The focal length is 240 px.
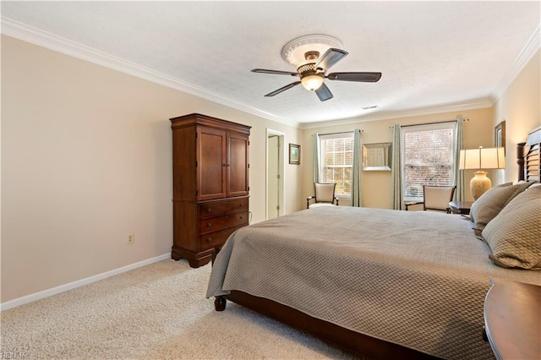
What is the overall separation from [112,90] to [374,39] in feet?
9.41

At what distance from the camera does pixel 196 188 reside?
10.2ft

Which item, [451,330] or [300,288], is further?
[300,288]

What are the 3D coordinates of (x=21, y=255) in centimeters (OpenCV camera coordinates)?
(-226, 69, 221)

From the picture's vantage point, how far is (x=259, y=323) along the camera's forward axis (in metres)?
1.92

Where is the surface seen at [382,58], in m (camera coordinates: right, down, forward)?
(1.25, -1.35, 2.71)

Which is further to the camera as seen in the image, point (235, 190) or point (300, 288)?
point (235, 190)

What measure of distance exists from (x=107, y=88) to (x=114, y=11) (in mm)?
1041

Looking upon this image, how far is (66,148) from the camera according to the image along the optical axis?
8.08 ft

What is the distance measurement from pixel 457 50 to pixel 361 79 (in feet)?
3.80

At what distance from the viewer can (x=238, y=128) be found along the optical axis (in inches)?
147

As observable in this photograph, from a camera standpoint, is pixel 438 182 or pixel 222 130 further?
pixel 438 182

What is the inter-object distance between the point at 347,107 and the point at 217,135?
2.65 metres

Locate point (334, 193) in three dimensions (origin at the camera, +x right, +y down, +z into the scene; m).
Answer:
(1.44, 0.30, 5.51)

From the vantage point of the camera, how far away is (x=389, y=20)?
204 cm

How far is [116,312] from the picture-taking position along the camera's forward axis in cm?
207

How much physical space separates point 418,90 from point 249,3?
3.07 m

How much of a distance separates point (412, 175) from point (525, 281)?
428 cm

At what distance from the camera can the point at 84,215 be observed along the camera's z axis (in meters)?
2.60

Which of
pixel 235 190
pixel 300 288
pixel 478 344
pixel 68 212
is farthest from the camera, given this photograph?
pixel 235 190

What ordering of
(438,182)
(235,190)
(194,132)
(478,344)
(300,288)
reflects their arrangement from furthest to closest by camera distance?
(438,182) > (235,190) > (194,132) > (300,288) > (478,344)

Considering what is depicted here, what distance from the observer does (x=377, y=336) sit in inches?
53.7

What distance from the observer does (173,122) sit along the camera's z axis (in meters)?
3.35
